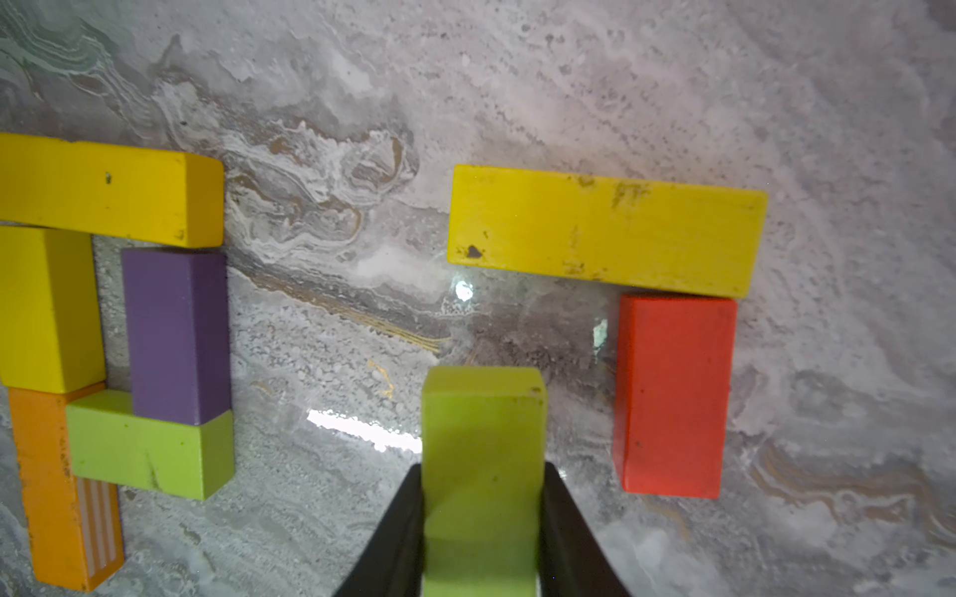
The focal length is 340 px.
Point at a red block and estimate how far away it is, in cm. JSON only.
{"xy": [672, 393], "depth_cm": 10.2}
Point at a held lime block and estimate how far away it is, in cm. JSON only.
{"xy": [483, 423], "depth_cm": 7.9}
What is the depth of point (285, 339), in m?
0.133
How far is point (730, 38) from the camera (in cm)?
10.0
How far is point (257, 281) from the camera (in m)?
0.131
